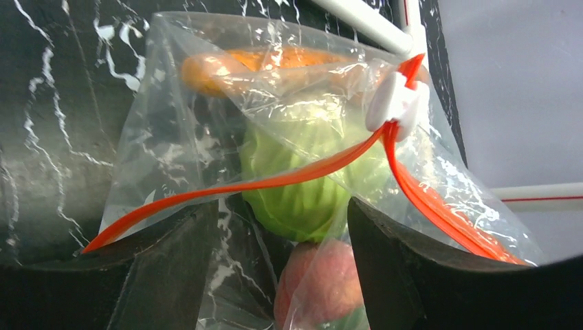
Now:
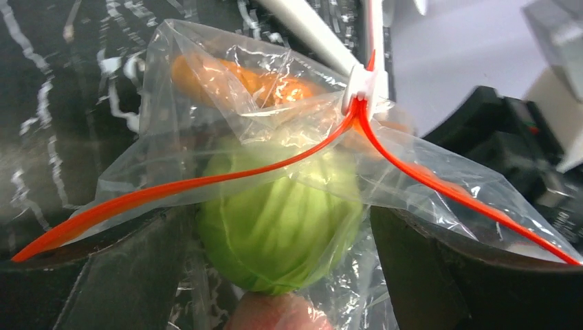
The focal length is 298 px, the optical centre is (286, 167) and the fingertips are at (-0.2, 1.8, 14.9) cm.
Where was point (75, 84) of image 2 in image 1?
[74, 50]
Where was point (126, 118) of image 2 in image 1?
[125, 79]
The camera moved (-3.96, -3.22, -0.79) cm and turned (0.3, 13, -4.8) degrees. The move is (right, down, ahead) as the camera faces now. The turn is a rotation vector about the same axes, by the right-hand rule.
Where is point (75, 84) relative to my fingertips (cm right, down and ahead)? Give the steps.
In image 1: (74, 50)
Lens distortion: small
Corrected for the turn = (74, 50) rotated by (-0.3, -13, 4.8) degrees = (-35, 2)
Disparity in x = -35 - 75 = -110 px
Pixels from centre = -35 - 286 = -321 px
Depth = (focal length × move right - pixels from centre × move ahead) / disparity = (298 × (-3.96) - (-321) × (-0.79)) / (-110) = (-1180.08 - 253.59) / (-110) = -1433.67 / (-110) = 13.0 cm
Right of the camera = (x - centre x) × depth / focal length = (75 - 286) × 13.0 / 298 = -9.2 cm
Down from the camera = (y - centre y) × depth / focal length = (84 - 167) × 13.0 / 298 = -3.6 cm
Offset = (right, down, depth) - fingertips = (-9.2, -3.6, 13.0) - (-0.2, 1.8, 14.9) = (-9.0, -5.4, -1.9) cm
If I closed now, would that point be between the fingertips? no
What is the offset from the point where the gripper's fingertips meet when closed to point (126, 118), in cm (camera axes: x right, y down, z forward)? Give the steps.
In image 1: (125, 79)
Lens distortion: small
Corrected for the turn = (125, 79) rotated by (-0.3, -13, 4.8) degrees = (34, 48)
Disparity in x = 34 - 126 = -92 px
Pixels from centre = 34 - 286 = -252 px
Depth = (focal length × move right - pixels from centre × move ahead) / disparity = (298 × (-3.96) - (-252) × (-0.79)) / (-92) = (-1180.08 - 199.08) / (-92) = -1379.16 / (-92) = 15.0 cm
Right of the camera = (x - centre x) × depth / focal length = (126 - 286) × 15.0 / 298 = -8.1 cm
Down from the camera = (y - centre y) × depth / focal length = (118 - 167) × 15.0 / 298 = -2.5 cm
Offset = (right, down, depth) - fingertips = (-8.1, -2.5, 15.0) - (-0.2, 1.8, 14.9) = (-7.9, -4.3, 0.1) cm
If I closed now, would that point be between the fingertips? no
